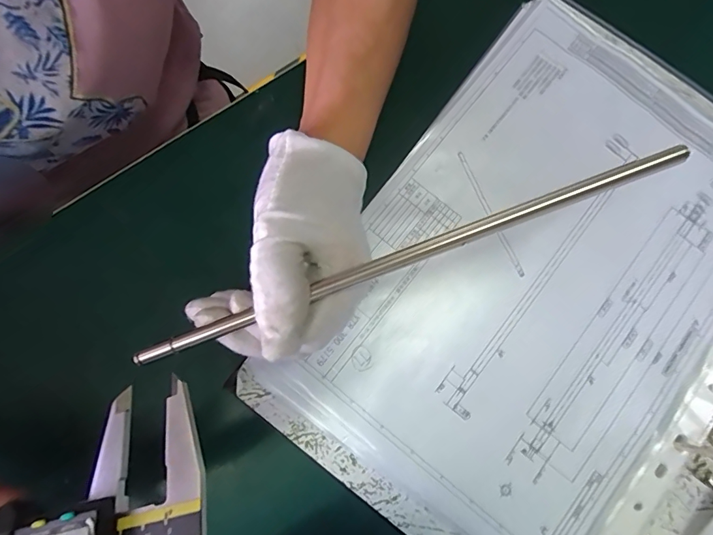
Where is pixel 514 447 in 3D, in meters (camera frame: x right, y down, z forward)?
(0.092, 0.105, 0.254)

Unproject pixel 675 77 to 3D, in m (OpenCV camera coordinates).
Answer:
(0.219, -0.131, 0.300)

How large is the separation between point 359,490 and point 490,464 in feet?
0.25

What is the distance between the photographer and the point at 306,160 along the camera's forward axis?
0.694ft

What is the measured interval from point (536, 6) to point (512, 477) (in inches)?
11.99

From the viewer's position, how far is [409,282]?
10.50 inches

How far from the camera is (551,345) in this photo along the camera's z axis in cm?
26.4

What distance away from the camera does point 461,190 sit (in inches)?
10.96

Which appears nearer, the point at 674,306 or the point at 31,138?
the point at 31,138

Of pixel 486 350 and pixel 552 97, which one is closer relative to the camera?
pixel 486 350

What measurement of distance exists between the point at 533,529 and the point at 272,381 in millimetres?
169

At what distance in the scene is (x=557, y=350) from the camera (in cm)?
26.4

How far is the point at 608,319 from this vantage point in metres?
0.27

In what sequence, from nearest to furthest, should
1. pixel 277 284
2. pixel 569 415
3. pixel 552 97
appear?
pixel 277 284
pixel 569 415
pixel 552 97

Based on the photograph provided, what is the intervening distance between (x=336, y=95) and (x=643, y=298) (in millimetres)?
223

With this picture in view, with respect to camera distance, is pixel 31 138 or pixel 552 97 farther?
pixel 552 97

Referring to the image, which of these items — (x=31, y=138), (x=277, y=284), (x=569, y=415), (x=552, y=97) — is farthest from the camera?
(x=552, y=97)

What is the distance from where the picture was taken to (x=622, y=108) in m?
0.29

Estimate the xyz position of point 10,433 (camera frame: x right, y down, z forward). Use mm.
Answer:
(-211, 101, 266)

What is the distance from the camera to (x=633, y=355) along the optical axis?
263 mm

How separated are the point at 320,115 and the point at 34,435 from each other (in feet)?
0.85

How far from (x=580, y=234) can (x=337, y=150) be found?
0.17m

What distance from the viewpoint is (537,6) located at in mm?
298
